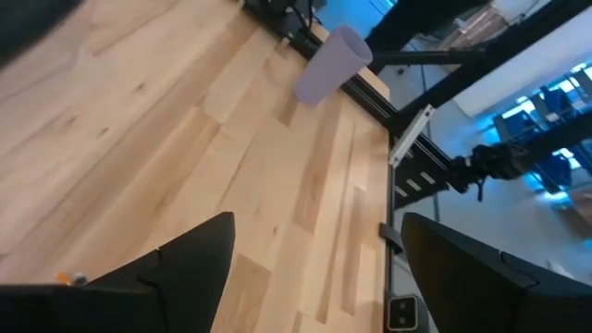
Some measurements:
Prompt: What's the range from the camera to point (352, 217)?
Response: 47.5 cm

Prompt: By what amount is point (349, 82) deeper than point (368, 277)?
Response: 22.2 cm

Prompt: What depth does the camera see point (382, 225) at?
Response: 50.5 cm

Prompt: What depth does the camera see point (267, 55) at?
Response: 54.3 cm

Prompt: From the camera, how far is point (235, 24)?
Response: 52.9 cm

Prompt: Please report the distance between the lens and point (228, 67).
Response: 46.3 cm

